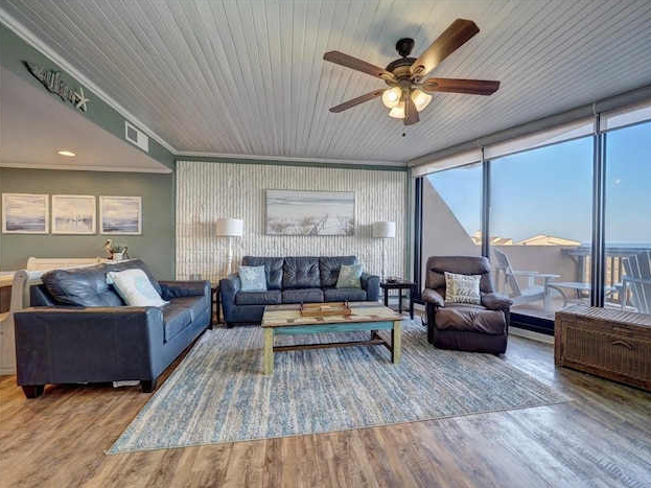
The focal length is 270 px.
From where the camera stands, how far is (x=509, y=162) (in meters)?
3.79

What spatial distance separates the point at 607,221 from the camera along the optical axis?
2.88 meters

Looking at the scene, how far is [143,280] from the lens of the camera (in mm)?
2911

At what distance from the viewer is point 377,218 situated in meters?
5.11

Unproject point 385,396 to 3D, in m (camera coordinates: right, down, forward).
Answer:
(0.47, 1.19, 2.08)

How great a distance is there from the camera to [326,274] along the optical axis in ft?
14.7

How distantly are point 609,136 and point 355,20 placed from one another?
3.06 metres

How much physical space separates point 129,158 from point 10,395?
115 inches

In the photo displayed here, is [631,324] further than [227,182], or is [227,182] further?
[227,182]

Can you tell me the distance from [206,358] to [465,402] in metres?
2.38

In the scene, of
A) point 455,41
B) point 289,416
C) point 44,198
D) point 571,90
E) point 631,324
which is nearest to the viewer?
point 455,41

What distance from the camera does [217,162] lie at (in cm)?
467

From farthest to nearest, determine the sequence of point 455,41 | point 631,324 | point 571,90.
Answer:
point 571,90 → point 631,324 → point 455,41

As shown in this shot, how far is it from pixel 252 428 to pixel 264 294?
2183mm

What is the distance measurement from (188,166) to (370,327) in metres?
4.03

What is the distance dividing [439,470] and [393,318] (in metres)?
1.25

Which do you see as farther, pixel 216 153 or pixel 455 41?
pixel 216 153

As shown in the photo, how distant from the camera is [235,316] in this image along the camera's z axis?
372 centimetres

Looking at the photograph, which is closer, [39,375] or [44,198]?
[39,375]

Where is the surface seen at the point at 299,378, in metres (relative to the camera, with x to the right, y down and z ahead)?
(-0.23, 1.18, 2.35)

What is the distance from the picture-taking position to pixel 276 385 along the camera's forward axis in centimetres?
224

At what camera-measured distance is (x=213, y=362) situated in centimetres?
267

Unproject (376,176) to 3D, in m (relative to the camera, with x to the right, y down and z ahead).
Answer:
(0.97, -1.29, 5.11)
